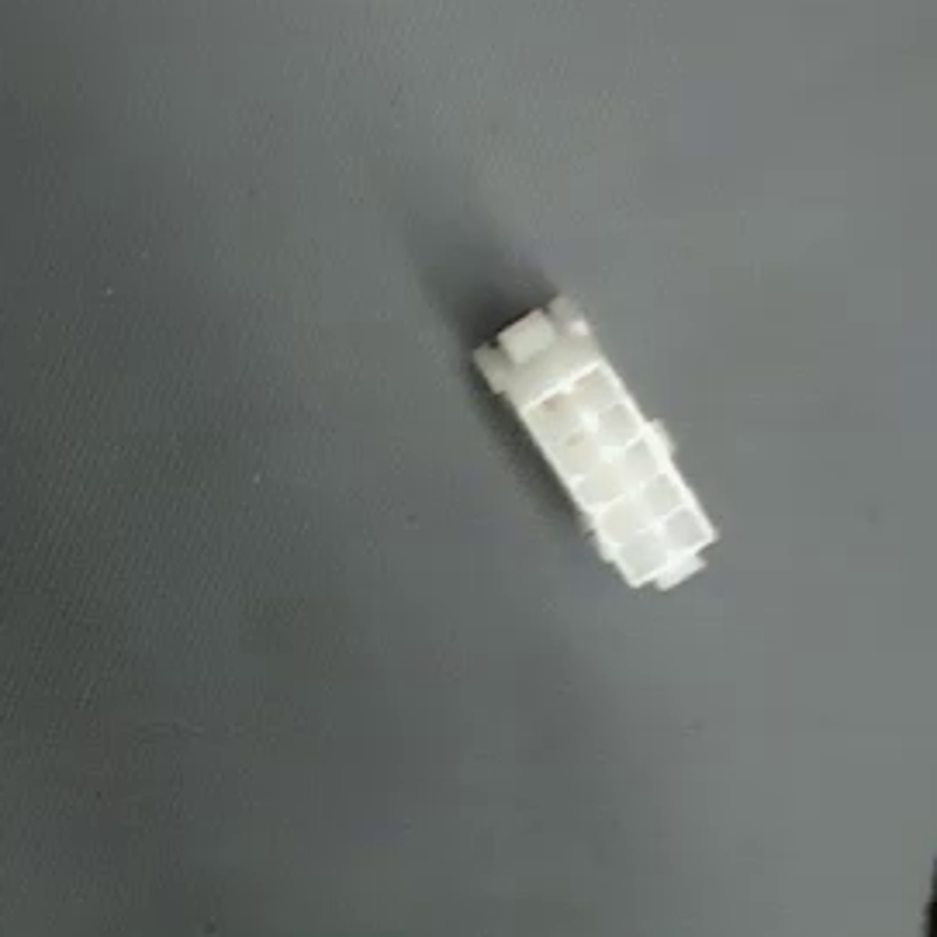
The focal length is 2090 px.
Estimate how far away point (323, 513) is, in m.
0.225
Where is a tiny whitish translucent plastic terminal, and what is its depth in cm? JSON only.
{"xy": [651, 527], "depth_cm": 20.3}
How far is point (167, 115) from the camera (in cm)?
21.4
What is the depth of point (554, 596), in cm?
22.8
